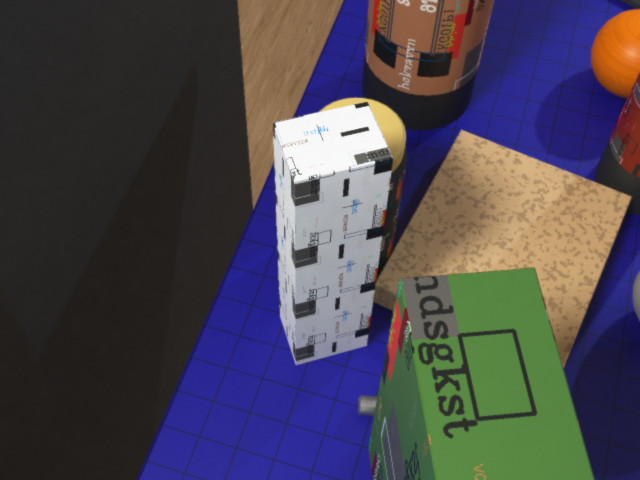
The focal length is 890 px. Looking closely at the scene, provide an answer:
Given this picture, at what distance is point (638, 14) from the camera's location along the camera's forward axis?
67.3 centimetres

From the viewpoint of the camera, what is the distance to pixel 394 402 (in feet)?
1.375

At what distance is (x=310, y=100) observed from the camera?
2.304 ft

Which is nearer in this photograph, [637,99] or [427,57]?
[637,99]

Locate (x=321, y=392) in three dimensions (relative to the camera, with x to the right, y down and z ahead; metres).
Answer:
(0.001, 0.097, 0.566)

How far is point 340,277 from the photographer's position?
498mm

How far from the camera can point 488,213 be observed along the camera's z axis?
618 mm

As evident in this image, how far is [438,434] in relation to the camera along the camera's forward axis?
0.338m

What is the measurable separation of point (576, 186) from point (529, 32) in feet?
0.593

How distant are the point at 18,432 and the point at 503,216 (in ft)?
1.492

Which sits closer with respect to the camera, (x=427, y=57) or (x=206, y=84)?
(x=427, y=57)

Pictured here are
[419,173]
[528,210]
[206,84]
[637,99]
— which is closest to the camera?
[637,99]

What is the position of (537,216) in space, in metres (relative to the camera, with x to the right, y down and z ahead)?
(0.151, -0.016, 0.617)

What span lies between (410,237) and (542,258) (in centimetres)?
9.0

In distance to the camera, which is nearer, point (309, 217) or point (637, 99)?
point (309, 217)

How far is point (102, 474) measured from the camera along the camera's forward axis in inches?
40.09

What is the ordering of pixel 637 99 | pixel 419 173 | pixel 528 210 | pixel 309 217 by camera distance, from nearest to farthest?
pixel 309 217, pixel 637 99, pixel 528 210, pixel 419 173

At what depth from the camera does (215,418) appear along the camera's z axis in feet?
1.819

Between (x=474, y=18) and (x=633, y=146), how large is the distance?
0.454 ft

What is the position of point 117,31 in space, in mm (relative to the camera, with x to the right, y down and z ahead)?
(-171, -176, 750)

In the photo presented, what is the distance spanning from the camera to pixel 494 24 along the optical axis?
2.474 feet

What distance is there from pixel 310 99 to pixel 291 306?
0.762ft

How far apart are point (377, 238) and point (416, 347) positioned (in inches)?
4.93
